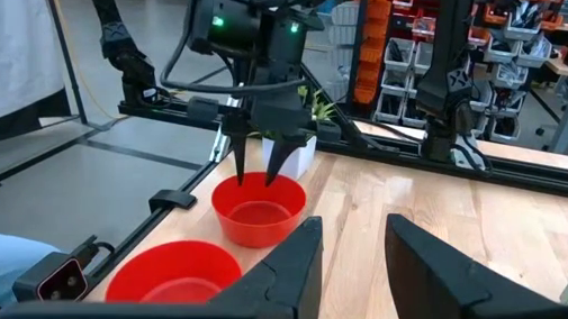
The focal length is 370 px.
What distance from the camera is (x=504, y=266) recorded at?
1.403 ft

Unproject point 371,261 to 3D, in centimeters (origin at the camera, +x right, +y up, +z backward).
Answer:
(10.7, -12.4, -43.3)

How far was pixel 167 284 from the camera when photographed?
38.7 cm

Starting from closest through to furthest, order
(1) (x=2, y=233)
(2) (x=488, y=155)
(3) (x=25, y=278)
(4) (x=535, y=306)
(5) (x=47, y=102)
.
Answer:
(4) (x=535, y=306) < (3) (x=25, y=278) < (2) (x=488, y=155) < (1) (x=2, y=233) < (5) (x=47, y=102)

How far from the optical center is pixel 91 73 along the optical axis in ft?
10.341

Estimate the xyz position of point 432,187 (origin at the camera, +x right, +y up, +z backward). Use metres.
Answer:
(0.245, -0.045, -0.581)

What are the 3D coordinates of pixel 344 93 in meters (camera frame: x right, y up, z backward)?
(0.442, 0.472, -2.605)

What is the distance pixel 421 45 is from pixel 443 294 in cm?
218.3

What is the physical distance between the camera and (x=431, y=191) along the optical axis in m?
0.568

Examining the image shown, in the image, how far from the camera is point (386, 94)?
2227 mm

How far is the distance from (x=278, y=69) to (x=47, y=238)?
156.4 centimetres

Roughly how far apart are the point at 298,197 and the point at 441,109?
27.9cm

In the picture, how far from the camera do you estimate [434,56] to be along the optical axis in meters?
0.557

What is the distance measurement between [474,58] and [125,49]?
6.096 ft

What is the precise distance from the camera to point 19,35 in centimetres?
206.2

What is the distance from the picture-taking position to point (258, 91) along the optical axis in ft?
1.241

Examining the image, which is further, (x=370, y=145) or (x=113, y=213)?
(x=113, y=213)

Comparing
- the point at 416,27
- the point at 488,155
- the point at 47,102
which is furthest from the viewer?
the point at 47,102

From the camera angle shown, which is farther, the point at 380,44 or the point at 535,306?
the point at 380,44

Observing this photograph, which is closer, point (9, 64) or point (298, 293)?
point (298, 293)

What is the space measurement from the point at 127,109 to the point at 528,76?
77.53 inches

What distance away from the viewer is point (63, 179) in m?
1.956

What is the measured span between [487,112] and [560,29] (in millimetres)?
605
